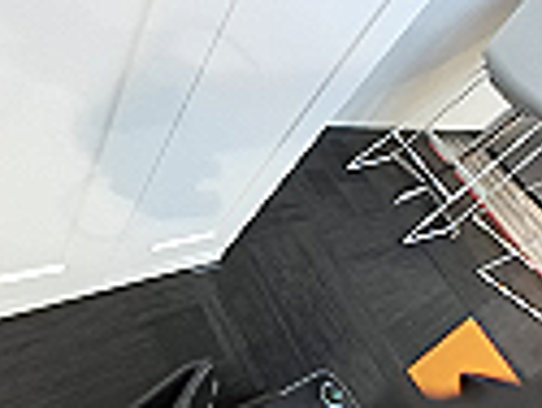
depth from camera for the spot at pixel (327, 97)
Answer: 0.81 meters
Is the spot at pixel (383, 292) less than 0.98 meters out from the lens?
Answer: Nope
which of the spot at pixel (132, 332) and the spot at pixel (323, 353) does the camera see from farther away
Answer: The spot at pixel (323, 353)
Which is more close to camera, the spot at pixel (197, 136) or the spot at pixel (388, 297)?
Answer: The spot at pixel (197, 136)
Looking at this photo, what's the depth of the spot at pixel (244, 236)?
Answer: 1.41 meters
